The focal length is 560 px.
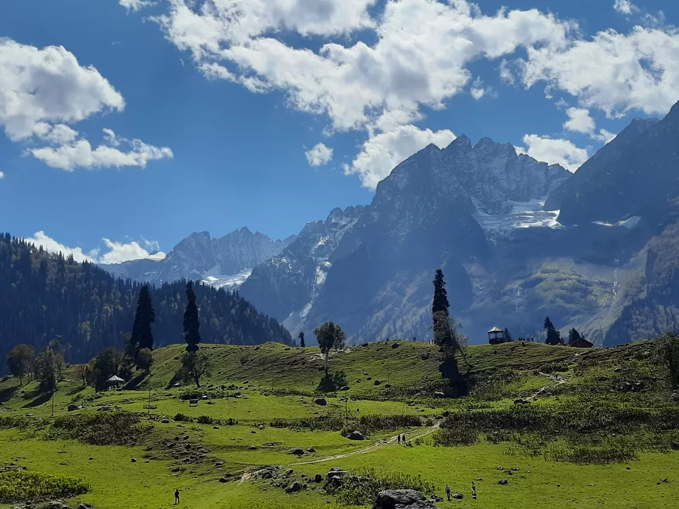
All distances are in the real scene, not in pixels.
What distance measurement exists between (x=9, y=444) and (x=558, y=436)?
66.6 metres

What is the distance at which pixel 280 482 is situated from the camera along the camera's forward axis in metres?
51.0

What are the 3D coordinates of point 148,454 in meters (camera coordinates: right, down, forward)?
(-21.94, 22.97, 64.53)

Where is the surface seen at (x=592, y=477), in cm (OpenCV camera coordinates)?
(2265, 2003, 4994)

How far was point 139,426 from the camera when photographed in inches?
2904

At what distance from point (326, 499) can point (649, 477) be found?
28.2 m

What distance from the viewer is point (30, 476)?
51.0 metres

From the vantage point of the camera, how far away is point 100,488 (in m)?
51.1

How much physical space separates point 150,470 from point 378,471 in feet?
79.2

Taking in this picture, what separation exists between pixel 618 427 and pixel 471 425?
1796 cm

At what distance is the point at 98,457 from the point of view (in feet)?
207

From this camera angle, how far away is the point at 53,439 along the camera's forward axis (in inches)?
2830

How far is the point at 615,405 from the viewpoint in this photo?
76.9 meters

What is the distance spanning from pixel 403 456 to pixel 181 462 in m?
24.2

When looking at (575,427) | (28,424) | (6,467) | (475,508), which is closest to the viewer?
(475,508)

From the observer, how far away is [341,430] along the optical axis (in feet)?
255

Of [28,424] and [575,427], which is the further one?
[28,424]

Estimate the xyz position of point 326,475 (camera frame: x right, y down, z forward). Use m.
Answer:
(-1.14, 20.02, 50.72)

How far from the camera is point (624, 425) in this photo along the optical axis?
66.5 m

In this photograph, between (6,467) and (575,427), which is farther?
(575,427)

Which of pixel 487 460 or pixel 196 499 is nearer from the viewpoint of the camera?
pixel 196 499

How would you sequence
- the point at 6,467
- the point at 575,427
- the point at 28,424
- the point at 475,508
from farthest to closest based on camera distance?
1. the point at 28,424
2. the point at 575,427
3. the point at 6,467
4. the point at 475,508

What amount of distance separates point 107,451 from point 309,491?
30.2 metres
